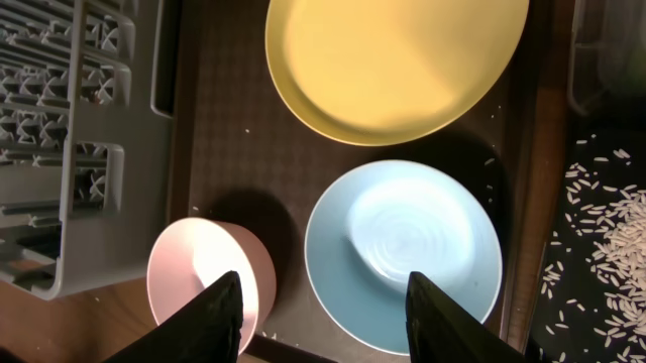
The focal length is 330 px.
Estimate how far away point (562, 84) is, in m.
0.202
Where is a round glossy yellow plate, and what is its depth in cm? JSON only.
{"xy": [385, 65], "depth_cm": 24.6}
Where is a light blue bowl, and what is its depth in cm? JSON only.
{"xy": [400, 222], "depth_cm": 24.1}
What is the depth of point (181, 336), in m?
0.065
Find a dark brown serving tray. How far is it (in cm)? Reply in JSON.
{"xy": [256, 165], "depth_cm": 29.4}
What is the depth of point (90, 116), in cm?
26.2
